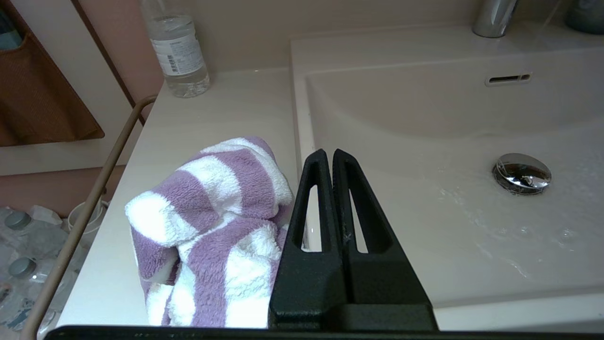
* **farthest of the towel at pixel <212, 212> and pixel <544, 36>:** pixel <544, 36>
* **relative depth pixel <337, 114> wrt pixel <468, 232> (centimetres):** 11.0
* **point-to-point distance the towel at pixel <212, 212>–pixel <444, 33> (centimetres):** 46.9
